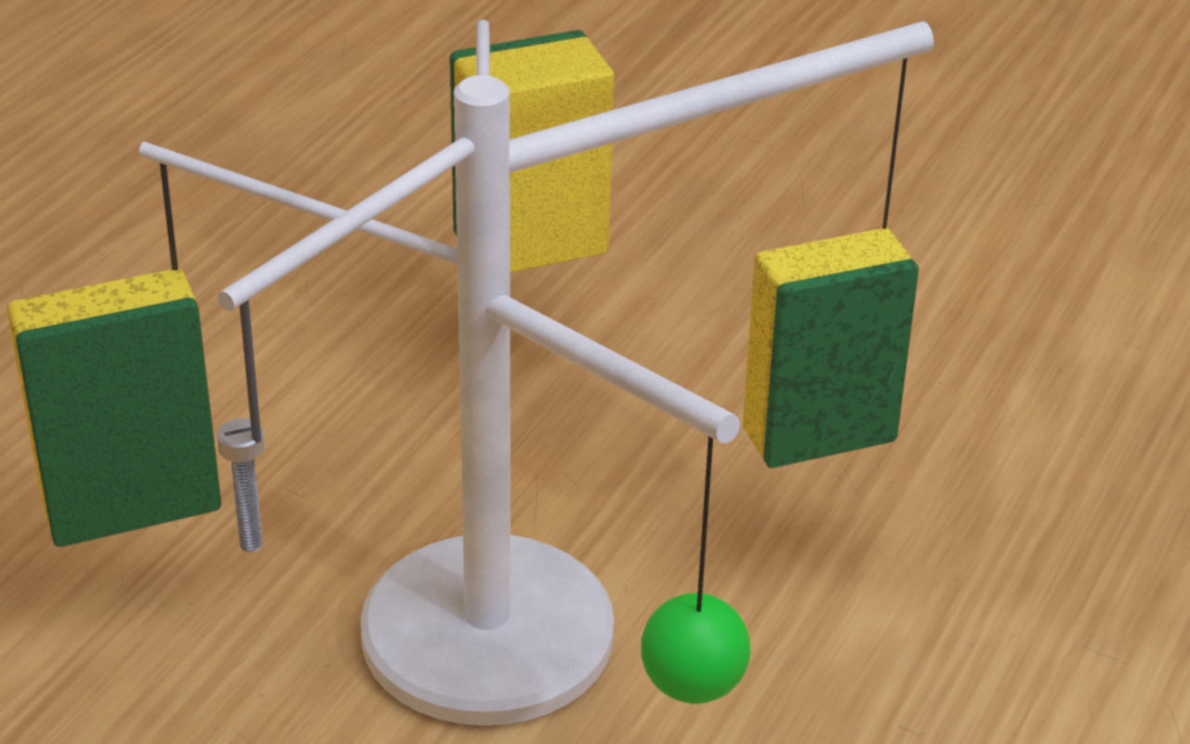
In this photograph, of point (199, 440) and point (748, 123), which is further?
point (748, 123)

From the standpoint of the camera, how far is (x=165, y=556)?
973 millimetres

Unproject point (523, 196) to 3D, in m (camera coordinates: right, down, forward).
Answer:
(-0.032, -0.078, 0.988)

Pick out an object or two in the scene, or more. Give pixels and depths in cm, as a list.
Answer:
- ball [695, 648]: 78.2 cm
- sponge [828, 346]: 87.0 cm

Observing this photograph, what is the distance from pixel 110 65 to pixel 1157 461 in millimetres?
650

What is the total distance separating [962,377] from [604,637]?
0.871ft

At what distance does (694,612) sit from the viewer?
78.8 centimetres

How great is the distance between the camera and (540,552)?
960 mm

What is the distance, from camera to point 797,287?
2.781 feet

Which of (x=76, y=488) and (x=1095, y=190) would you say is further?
(x=1095, y=190)

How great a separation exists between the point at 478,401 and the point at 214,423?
0.241 meters

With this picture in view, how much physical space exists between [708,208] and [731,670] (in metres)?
0.456

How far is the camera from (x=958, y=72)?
1.323 metres

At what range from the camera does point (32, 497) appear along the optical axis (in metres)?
1.002

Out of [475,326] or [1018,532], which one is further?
[1018,532]

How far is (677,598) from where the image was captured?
79.8 centimetres

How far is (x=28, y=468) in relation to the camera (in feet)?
3.340

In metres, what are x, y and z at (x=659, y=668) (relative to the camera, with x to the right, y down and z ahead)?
(0.023, 0.105, 0.788)
